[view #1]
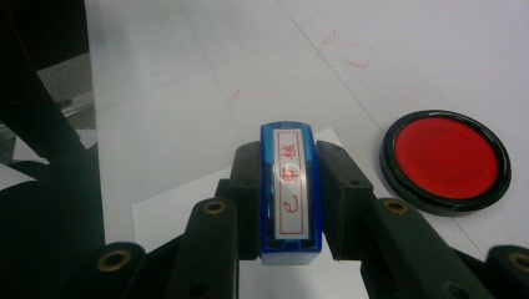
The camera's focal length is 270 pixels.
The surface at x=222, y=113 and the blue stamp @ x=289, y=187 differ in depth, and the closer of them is the blue stamp @ x=289, y=187.
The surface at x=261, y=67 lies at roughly 0.234 m from the camera.
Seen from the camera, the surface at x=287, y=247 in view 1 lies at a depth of 0.080 m.
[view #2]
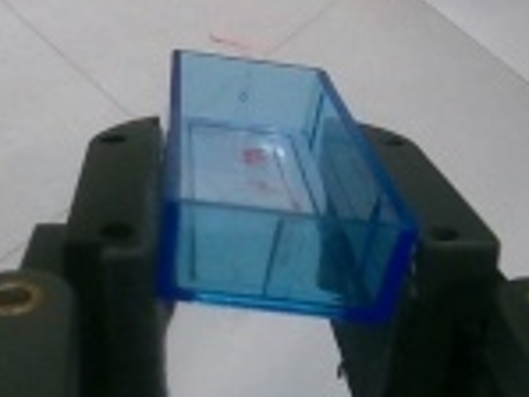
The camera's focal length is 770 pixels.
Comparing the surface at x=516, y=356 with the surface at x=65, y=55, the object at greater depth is the surface at x=65, y=55.
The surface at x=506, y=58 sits 0.251 m from the camera.
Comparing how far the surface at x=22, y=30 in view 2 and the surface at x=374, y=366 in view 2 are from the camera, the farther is the surface at x=22, y=30 in view 2.
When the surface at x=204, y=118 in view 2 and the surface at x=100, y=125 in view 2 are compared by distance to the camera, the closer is the surface at x=204, y=118 in view 2.
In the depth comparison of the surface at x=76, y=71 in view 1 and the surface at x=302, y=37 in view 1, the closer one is the surface at x=302, y=37 in view 1.
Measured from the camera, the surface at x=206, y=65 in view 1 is 0.244 m away.
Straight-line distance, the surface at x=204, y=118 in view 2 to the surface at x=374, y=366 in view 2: 0.055 m.
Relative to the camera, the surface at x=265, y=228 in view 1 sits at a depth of 0.082 m.
